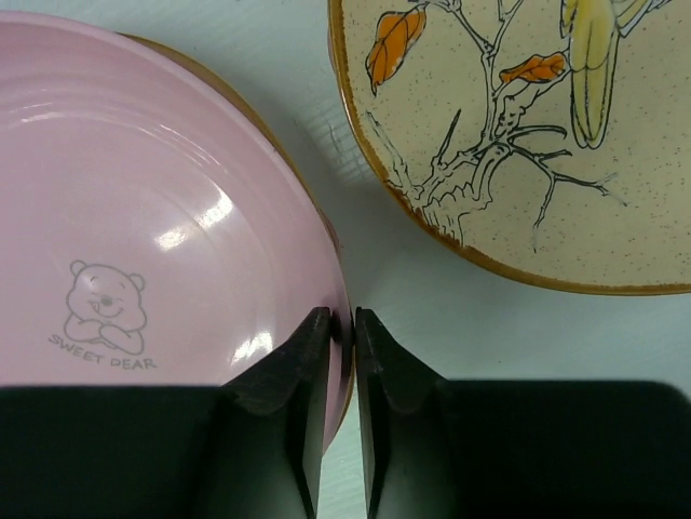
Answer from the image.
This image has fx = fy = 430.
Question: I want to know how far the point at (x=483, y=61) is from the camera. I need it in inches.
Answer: 5.5 in

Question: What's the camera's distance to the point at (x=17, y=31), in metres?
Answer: 0.123 m

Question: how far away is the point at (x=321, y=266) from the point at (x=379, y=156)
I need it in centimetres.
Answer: 4.1 cm

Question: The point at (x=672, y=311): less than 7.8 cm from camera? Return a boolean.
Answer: false

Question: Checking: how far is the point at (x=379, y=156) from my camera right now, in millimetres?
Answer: 136 mm

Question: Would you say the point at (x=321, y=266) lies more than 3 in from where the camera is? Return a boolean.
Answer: true

